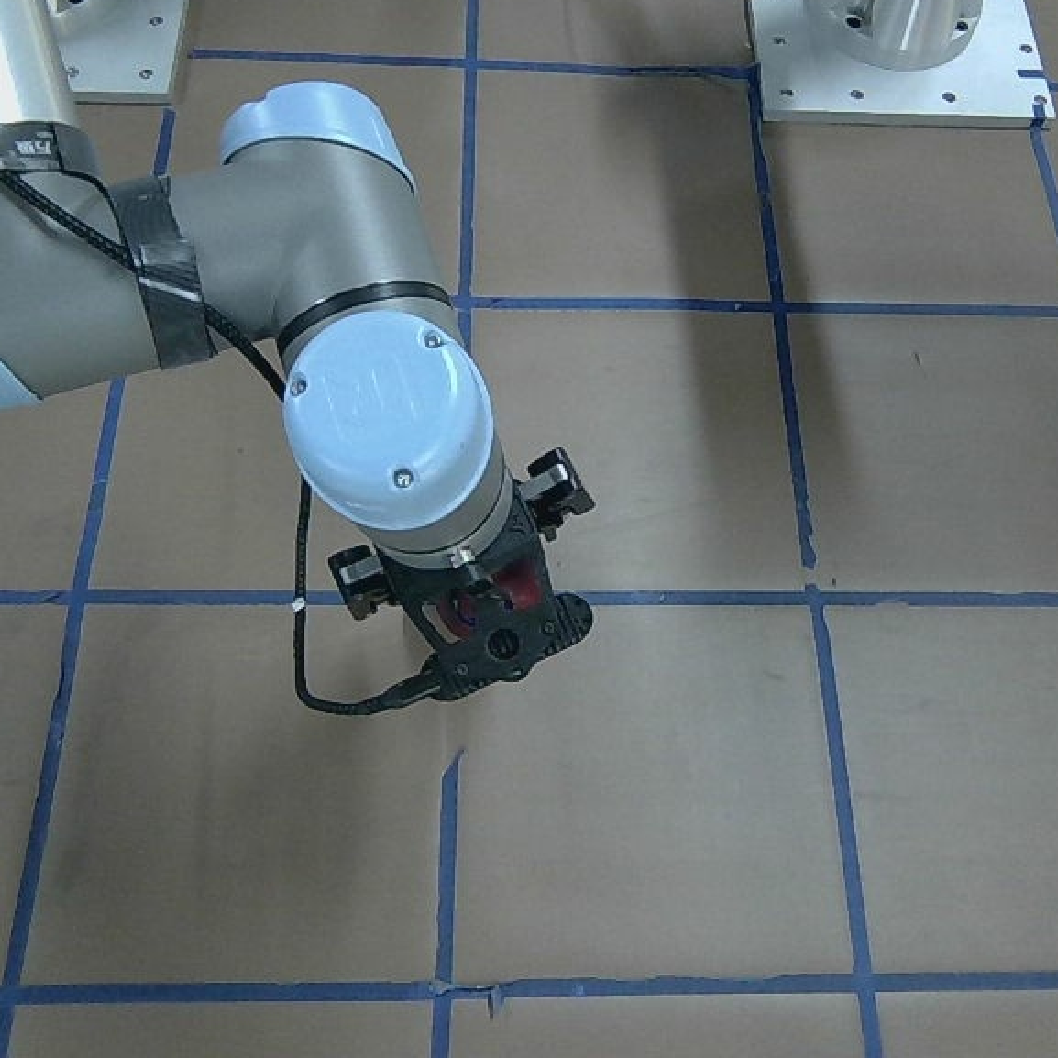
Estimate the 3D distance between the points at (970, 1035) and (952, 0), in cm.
77.8
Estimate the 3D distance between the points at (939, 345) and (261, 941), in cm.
63.1
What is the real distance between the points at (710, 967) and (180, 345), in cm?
48.3
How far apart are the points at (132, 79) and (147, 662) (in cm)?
49.7
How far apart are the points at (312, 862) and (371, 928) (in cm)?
5.3
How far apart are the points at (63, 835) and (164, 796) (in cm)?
6.1
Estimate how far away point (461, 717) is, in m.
0.810
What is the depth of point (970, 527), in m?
0.899
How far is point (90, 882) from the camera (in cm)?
75.1
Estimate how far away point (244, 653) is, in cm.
82.8
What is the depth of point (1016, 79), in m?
1.092
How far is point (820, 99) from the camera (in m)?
1.085
